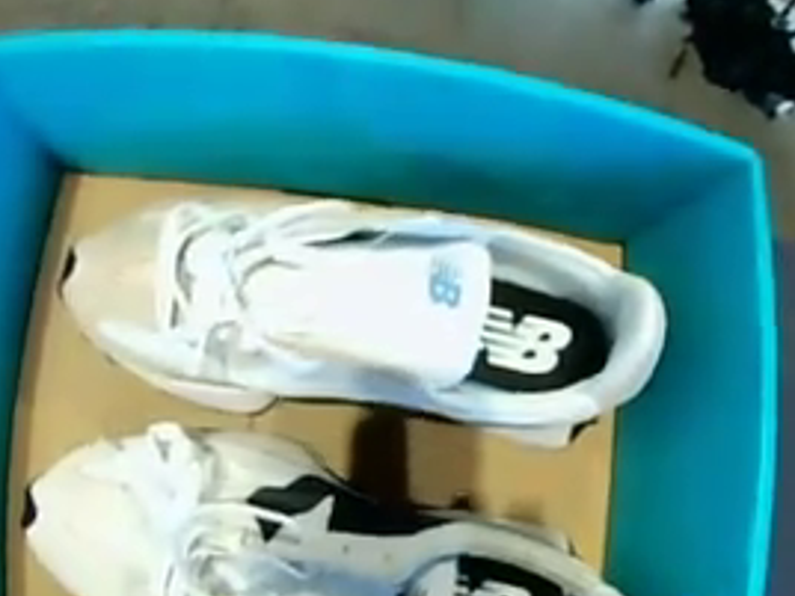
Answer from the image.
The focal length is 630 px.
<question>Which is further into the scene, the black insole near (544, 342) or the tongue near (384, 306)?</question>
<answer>That's the black insole.</answer>
